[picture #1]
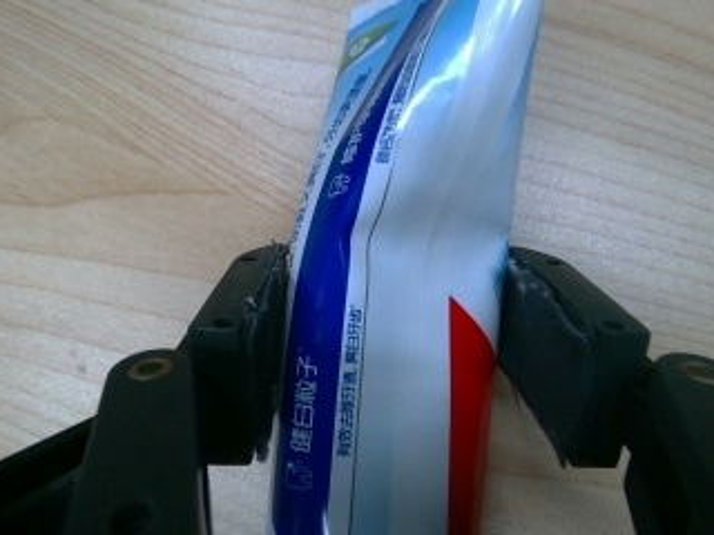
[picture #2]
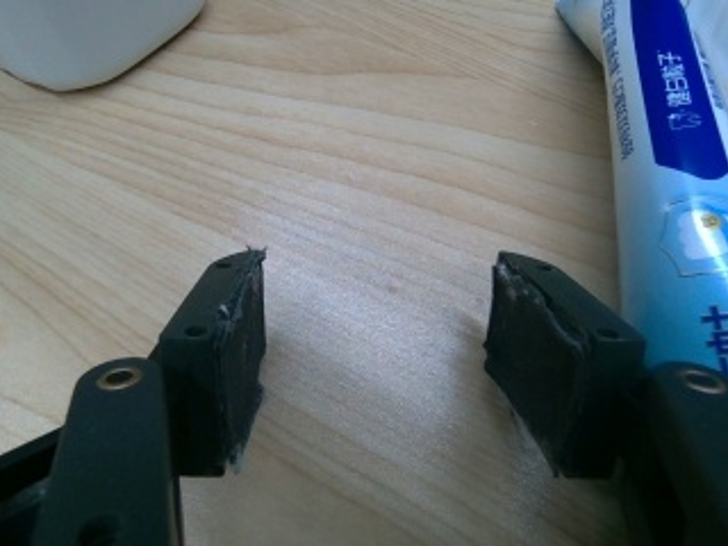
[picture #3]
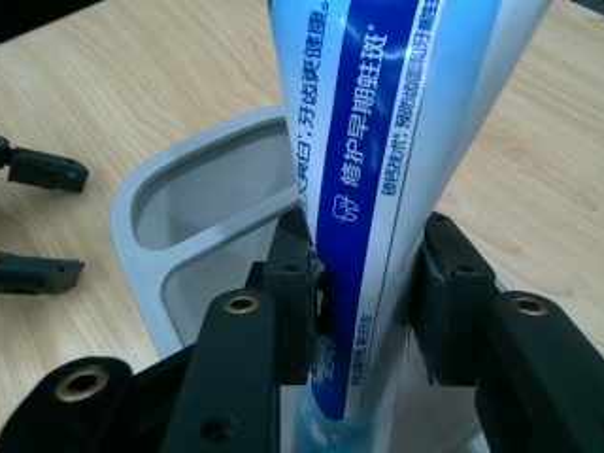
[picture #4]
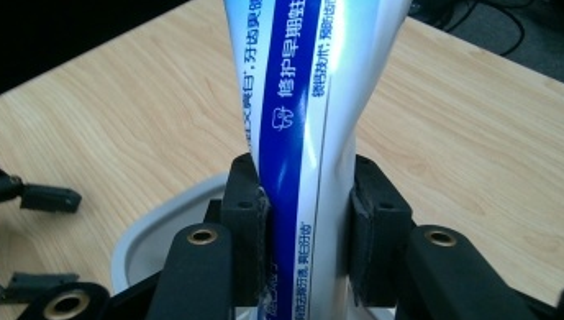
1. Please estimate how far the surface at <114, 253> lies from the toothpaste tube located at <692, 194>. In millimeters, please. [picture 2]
~121 mm
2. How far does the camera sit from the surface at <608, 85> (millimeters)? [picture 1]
~118 mm
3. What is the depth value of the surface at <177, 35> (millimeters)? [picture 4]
~430 mm
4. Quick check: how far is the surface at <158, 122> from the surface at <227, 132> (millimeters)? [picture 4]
~71 mm
